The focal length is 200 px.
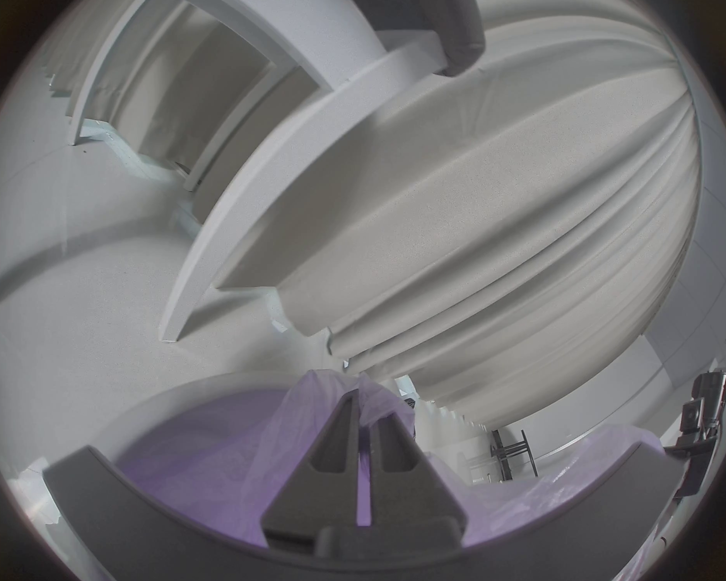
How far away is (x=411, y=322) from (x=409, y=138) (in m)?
0.335

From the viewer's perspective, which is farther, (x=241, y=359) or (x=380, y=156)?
(x=241, y=359)

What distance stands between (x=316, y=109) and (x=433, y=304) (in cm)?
37.5

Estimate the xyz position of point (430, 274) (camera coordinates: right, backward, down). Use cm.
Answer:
(14.1, -40.7, -3.4)

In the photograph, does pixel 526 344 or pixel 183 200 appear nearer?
pixel 183 200

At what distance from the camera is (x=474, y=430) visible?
133.7cm

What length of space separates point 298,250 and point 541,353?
982mm

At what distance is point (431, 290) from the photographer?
0.397m

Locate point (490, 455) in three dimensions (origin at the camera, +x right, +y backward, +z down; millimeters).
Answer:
(1349, -1517, 1742)

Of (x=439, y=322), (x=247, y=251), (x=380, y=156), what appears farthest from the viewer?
(x=439, y=322)

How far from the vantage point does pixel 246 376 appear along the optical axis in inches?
12.14

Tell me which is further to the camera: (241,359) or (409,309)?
(409,309)

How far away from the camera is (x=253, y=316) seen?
389 mm

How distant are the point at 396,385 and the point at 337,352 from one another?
406mm

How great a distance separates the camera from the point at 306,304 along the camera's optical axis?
0.429m

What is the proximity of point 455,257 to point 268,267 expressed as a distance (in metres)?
0.380

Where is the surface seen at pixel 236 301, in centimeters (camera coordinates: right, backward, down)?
(-25.9, -37.1, 2.4)

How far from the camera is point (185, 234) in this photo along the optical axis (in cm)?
31.4

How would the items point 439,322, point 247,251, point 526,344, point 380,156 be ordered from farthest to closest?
point 526,344 > point 439,322 > point 247,251 > point 380,156

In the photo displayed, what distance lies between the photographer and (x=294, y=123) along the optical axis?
3.53 inches

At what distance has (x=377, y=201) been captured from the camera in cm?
33.7

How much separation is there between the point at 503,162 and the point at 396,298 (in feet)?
1.108

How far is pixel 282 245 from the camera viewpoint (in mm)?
340
